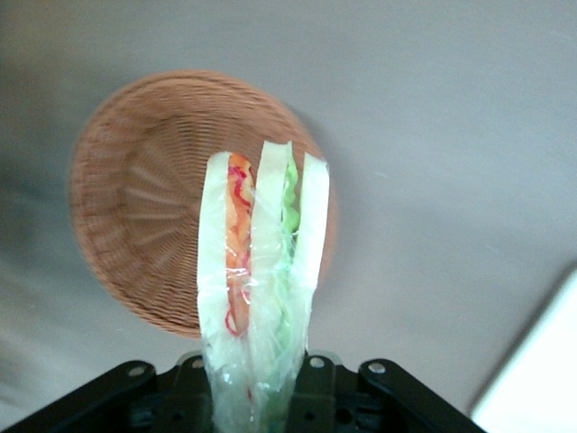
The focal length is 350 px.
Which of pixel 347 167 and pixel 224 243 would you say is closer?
pixel 224 243

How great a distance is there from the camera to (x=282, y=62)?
0.370m

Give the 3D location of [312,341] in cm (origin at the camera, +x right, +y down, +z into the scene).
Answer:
(2.8, 15.7, 45.7)

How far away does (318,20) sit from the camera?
35.6 cm

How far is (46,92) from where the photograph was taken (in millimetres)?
414

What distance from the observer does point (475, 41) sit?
0.343 m

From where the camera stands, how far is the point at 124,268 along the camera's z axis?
425 millimetres

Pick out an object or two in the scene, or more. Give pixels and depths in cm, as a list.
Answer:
- tray (541, 370): 42.0 cm
- basket (144, 225): 43.0 cm
- sandwich (260, 280): 11.0 cm

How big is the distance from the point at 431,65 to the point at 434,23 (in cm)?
3.9

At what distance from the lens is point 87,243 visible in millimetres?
401

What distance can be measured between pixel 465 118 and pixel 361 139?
0.107 metres

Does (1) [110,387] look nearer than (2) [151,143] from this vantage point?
Yes

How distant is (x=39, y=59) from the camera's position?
1.328ft

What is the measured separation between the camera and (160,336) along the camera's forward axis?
488mm

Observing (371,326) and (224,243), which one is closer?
(224,243)

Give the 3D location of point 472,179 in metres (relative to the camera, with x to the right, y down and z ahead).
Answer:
(0.197, -0.045, 0.376)

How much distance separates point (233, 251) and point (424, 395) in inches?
2.76

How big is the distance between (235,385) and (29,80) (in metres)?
0.479
